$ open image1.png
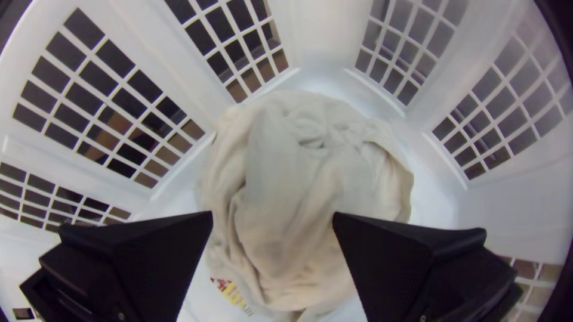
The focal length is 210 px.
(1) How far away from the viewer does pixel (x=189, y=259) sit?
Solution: 7.7 centimeters.
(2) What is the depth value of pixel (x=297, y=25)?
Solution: 17.8 centimeters.
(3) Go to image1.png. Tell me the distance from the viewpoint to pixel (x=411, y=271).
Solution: 4.5 centimeters.
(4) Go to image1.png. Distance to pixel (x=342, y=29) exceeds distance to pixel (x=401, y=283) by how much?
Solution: 12.7 centimeters.
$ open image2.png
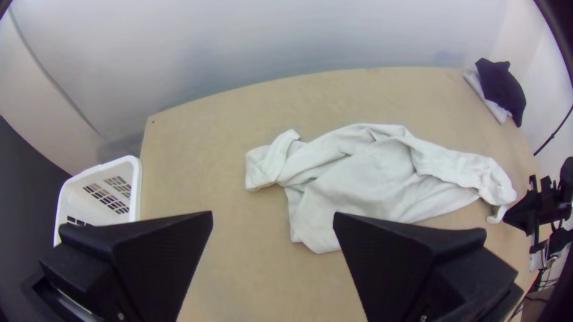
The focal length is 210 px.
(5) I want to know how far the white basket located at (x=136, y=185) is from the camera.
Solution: 35.5 centimeters.
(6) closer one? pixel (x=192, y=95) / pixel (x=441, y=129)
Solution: Pixel (x=441, y=129).
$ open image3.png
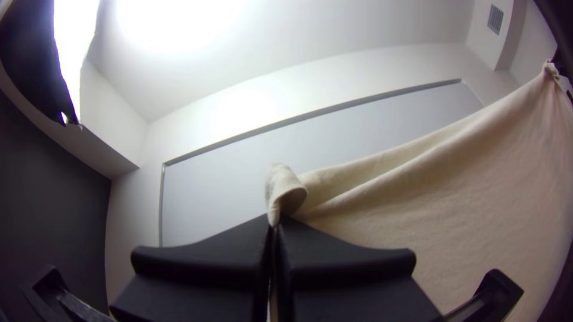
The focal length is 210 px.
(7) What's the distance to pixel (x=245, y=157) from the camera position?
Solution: 91.4 centimeters.
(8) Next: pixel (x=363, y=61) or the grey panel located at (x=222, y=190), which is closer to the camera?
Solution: The grey panel located at (x=222, y=190).
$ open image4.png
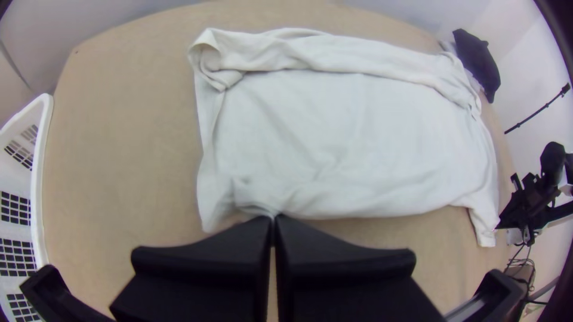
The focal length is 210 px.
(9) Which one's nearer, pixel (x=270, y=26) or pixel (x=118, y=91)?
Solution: Pixel (x=118, y=91).
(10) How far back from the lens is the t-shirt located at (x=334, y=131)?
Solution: 21.3 centimeters.
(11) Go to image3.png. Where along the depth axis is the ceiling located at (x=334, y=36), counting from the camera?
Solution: 96.9 centimeters.
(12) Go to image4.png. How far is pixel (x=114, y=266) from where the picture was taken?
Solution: 14.1 centimeters.
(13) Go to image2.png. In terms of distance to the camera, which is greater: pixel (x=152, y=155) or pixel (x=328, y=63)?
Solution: Pixel (x=328, y=63).
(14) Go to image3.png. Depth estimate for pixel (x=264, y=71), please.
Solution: 113.9 centimeters.
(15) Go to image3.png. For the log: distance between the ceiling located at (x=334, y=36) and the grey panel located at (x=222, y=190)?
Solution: 102.8 centimeters.
